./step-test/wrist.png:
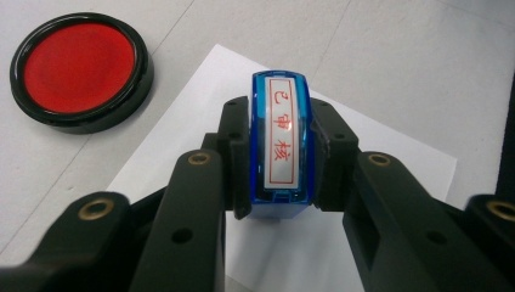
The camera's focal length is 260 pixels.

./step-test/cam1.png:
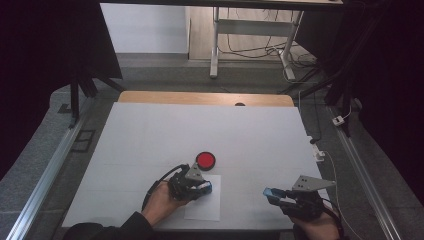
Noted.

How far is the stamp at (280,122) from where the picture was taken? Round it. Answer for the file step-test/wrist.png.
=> 9 cm
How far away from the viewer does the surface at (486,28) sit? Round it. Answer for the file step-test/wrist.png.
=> 17 cm
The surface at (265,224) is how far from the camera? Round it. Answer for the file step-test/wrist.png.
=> 12 cm
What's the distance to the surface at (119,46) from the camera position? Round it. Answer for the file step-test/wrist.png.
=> 14 cm
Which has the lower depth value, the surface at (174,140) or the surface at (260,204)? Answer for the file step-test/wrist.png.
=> the surface at (260,204)
